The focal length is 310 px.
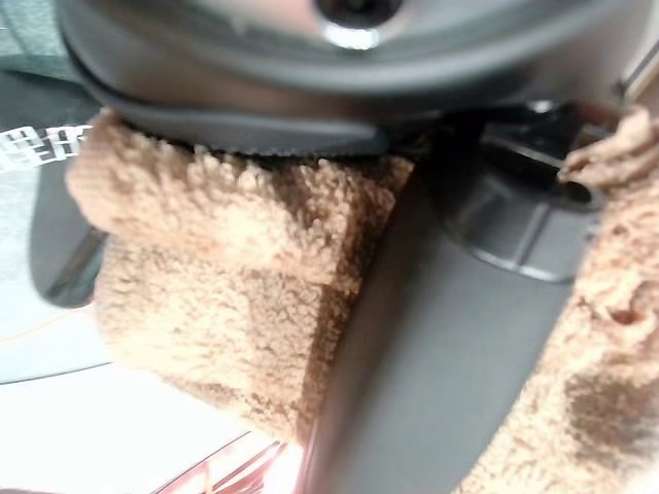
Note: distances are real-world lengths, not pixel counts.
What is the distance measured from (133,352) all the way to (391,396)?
7.8cm

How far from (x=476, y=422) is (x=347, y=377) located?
29 millimetres

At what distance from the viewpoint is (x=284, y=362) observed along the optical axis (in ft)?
0.305

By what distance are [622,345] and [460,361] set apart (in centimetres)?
5.0

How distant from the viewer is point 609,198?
0.071 meters

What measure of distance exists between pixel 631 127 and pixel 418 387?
0.242 feet

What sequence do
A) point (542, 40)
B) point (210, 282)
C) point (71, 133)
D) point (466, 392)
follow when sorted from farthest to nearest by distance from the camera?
point (71, 133)
point (210, 282)
point (466, 392)
point (542, 40)

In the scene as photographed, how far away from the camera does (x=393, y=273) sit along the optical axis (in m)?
0.065

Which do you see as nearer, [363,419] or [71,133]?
[363,419]

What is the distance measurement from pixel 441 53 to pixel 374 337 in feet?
0.173

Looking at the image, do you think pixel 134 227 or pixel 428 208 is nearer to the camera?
pixel 428 208

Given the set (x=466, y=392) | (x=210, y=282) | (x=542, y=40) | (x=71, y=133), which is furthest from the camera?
(x=71, y=133)

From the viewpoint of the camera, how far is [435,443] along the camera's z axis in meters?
0.070

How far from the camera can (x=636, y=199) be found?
0.071 metres

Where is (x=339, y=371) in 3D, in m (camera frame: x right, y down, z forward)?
(-0.001, 0.028, 0.078)

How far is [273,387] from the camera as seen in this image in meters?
0.095

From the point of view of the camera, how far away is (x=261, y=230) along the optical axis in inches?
3.01

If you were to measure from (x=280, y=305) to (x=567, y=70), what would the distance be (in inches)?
3.07

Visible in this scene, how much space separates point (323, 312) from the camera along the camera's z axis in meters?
0.088

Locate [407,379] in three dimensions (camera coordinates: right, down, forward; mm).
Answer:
(13, 25, 65)

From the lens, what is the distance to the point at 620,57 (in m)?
0.050

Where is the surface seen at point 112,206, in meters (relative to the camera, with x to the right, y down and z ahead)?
(-0.055, -0.012, 0.075)
